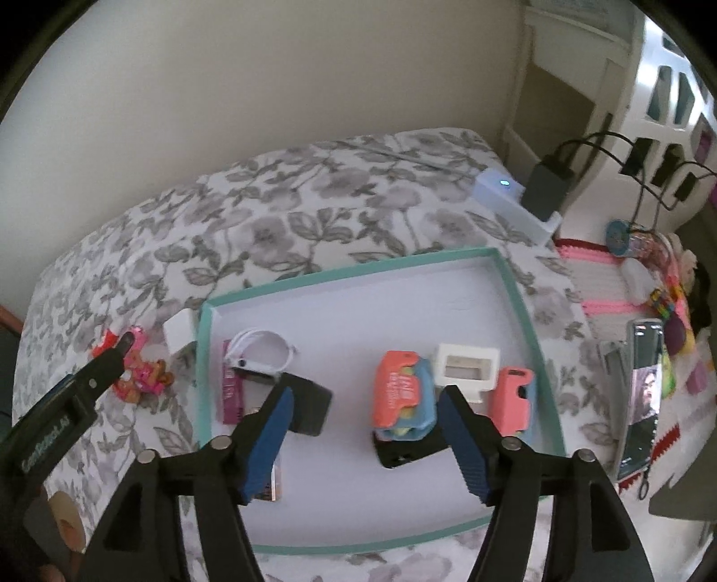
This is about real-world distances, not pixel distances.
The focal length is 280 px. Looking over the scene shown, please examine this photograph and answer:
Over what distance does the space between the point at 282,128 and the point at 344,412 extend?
18.02 inches

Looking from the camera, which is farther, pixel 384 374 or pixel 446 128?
pixel 446 128

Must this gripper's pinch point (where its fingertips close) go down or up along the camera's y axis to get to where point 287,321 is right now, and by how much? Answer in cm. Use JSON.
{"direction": "up", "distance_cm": 3.1}

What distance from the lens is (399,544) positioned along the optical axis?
0.498 feet

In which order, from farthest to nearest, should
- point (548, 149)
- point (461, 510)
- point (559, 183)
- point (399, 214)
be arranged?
point (548, 149)
point (399, 214)
point (559, 183)
point (461, 510)

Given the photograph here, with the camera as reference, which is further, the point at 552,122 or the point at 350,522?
the point at 552,122

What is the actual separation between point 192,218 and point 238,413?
306 mm

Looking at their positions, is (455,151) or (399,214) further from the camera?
(455,151)

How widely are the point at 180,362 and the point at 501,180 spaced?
0.44 m

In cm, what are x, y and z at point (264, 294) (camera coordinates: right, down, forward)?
(-9.6, -2.0, 25.5)

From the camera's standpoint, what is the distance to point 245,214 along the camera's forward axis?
1.082 ft

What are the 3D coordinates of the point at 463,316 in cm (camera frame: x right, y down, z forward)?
(9.3, 0.1, 24.8)

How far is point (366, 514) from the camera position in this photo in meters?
0.18

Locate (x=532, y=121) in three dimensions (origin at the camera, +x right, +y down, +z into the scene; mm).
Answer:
(327, -378, 360)

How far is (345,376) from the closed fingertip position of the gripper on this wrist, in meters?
0.11

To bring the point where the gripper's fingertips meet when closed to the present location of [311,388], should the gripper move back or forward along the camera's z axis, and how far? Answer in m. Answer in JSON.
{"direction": "forward", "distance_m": 0.051}

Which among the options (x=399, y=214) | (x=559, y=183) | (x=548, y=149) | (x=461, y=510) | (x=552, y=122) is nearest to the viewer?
(x=461, y=510)

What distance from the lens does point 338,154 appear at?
1.211 ft

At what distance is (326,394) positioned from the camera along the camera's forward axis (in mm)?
201

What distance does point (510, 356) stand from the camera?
22.8 cm

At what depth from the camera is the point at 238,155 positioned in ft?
1.34

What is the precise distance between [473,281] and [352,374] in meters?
0.15

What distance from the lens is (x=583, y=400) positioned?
20.3 centimetres

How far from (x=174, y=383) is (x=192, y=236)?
0.681 feet

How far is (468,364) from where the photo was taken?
0.669ft

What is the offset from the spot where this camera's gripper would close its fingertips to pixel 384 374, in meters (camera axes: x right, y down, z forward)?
(0.014, 0.007, 0.071)

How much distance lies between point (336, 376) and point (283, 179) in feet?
0.96
